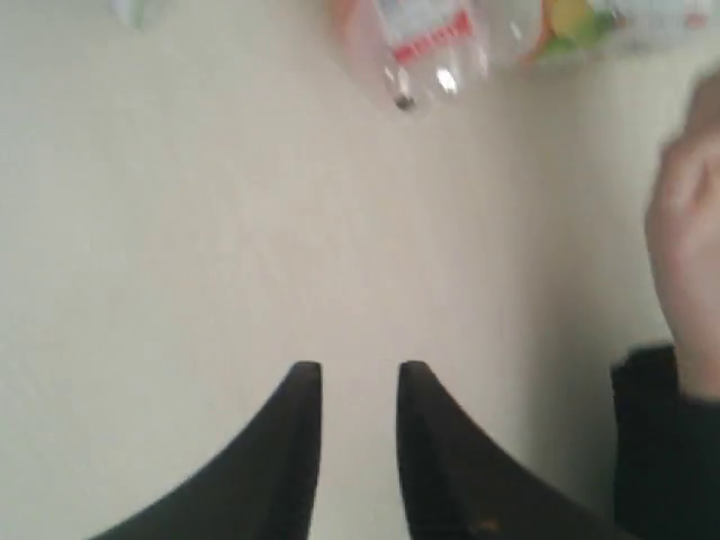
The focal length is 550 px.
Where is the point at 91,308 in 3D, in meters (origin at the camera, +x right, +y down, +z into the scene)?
(-0.126, 0.029, 0.264)

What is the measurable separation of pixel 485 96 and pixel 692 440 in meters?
0.215

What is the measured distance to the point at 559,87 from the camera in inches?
13.56

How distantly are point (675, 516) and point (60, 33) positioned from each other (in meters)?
0.399

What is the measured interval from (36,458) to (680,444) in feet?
1.054

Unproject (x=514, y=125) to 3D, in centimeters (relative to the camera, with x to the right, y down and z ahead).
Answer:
(9.5, -7.4, 33.6)

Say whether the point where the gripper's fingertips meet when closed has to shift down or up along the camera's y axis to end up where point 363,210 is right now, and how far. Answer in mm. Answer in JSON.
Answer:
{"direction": "up", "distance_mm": 54}

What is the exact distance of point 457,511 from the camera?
0.067m

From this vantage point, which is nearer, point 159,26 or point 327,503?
point 159,26

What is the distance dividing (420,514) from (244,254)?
8.59 inches

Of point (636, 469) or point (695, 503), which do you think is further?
point (636, 469)

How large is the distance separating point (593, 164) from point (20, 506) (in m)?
0.367

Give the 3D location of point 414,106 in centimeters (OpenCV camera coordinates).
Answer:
(3.1, -7.7, 30.3)

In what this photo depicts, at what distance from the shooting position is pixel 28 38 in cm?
24.7

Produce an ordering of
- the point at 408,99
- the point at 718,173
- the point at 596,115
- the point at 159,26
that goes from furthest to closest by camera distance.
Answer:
the point at 596,115 > the point at 408,99 > the point at 159,26 > the point at 718,173

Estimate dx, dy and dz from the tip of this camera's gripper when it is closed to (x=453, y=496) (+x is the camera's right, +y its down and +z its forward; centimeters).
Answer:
(1.0, -0.3, -5.0)

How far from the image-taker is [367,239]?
309 mm

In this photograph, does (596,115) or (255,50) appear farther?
(596,115)

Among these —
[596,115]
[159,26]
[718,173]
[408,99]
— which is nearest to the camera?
[718,173]

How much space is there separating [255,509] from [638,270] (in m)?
0.371

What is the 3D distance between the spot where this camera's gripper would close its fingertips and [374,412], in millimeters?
207

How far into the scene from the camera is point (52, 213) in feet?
0.838

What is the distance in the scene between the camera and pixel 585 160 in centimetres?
35.6

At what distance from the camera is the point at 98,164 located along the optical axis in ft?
0.854

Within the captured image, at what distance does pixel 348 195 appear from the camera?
303 mm

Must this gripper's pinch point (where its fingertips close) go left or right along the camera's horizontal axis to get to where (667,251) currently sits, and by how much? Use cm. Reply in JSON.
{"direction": "right", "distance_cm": 14.0}

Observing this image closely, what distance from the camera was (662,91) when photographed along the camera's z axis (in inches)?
14.65
